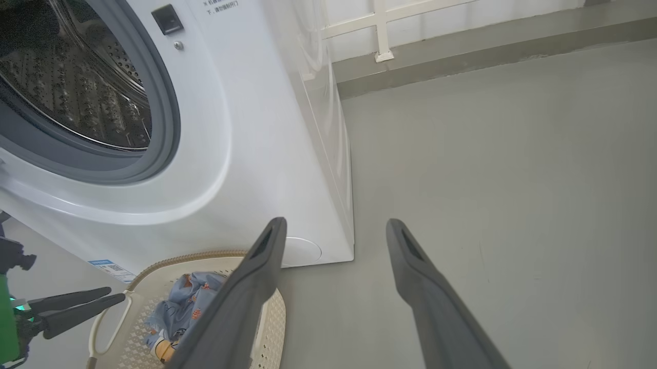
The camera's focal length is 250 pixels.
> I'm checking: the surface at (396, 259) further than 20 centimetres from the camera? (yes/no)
No.
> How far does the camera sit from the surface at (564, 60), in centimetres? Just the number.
81.5
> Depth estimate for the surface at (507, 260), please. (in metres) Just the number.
0.425
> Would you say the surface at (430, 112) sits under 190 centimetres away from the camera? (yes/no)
Yes.
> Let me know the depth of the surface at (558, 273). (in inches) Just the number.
15.3
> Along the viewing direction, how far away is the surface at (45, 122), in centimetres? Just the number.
37.2
